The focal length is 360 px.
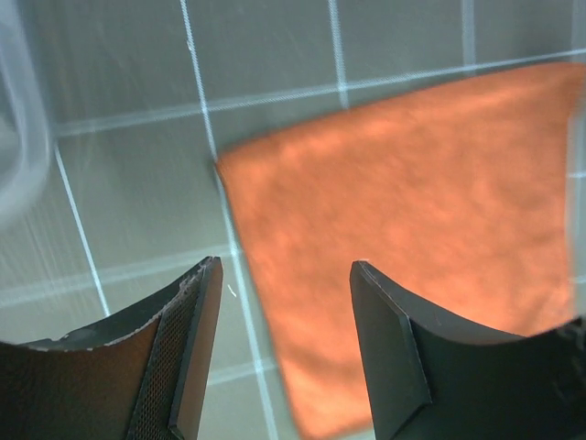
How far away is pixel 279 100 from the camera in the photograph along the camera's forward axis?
0.265 metres

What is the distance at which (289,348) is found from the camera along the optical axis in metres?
0.308

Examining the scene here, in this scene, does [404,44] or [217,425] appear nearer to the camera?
[404,44]

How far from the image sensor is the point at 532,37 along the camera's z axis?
11.53 inches

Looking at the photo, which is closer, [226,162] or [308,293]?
[226,162]

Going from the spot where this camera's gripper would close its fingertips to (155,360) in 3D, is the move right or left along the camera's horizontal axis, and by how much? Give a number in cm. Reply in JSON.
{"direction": "left", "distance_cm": 2.7}

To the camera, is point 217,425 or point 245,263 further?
point 217,425

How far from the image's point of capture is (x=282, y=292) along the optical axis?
29.6 cm

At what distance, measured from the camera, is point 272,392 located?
319mm

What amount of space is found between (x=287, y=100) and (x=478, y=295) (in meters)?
0.248

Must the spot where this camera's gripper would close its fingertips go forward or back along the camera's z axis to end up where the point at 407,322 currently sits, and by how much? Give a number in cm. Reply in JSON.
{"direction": "back", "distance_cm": 6.8}

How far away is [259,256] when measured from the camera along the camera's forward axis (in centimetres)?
28.7

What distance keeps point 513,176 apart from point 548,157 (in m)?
0.040

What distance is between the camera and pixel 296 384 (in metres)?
0.321

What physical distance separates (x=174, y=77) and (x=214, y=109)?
0.034 metres

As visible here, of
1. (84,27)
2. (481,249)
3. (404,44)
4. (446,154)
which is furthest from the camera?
(481,249)

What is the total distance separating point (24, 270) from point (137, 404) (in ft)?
0.820

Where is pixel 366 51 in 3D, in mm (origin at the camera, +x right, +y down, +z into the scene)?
(55, -128, 270)

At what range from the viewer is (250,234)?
28.2 centimetres

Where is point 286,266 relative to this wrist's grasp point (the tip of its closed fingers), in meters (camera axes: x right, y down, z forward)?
(-0.003, 0.017, 0.141)

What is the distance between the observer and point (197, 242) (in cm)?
27.6

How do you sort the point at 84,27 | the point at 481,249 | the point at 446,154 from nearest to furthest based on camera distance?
the point at 84,27
the point at 446,154
the point at 481,249

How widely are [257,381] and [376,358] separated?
0.772ft

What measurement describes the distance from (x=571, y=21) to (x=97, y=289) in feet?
1.437

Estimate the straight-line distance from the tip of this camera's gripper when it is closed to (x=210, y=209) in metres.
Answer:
0.140

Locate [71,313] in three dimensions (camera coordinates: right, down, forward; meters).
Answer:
(-0.168, 0.069, 0.270)

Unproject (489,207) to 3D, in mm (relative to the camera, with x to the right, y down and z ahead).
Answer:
(174, -13, 317)
